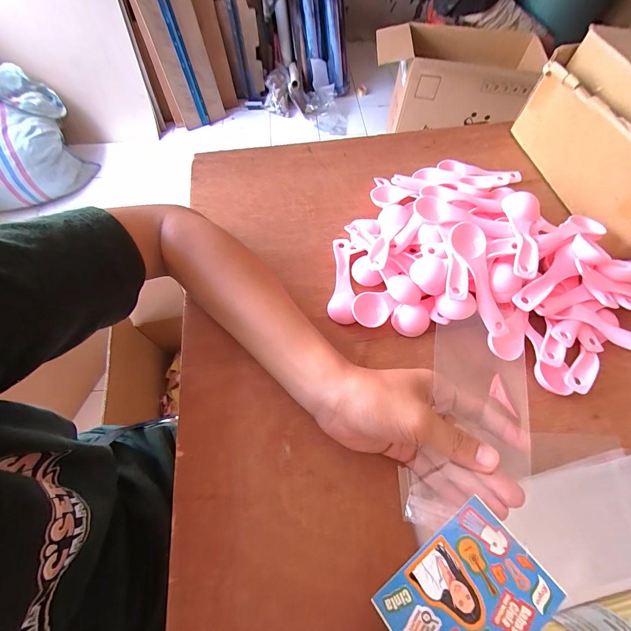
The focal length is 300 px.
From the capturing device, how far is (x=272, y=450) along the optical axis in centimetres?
25.8

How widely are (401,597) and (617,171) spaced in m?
0.442

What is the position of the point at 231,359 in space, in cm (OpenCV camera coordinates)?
(-8.2, 4.4, 29.6)

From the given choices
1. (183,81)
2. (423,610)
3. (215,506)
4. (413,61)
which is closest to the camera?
(423,610)

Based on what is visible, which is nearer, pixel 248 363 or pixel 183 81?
pixel 248 363

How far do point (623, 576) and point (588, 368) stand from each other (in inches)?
6.04

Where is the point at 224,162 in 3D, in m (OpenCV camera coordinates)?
(-0.133, -0.224, 0.440)

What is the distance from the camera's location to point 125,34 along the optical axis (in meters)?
1.874

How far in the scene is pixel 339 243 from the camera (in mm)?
358

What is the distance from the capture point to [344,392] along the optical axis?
210 mm

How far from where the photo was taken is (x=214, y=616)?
8.31 inches

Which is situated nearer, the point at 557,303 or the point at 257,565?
the point at 257,565

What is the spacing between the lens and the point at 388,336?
307mm

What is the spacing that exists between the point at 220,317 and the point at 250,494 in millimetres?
149

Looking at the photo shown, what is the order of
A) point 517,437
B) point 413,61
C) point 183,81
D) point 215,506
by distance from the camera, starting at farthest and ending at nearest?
1. point 183,81
2. point 413,61
3. point 215,506
4. point 517,437

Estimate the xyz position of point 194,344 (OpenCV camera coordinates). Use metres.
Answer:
(-0.122, 0.030, 0.305)

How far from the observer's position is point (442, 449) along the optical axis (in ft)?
0.658

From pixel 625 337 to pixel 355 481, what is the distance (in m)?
0.290

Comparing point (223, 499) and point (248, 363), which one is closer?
point (223, 499)

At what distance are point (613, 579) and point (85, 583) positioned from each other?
1.379 feet

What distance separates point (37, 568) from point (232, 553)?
0.409 ft

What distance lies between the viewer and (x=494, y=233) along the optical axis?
309 mm

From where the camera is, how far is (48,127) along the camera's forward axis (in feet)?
5.896
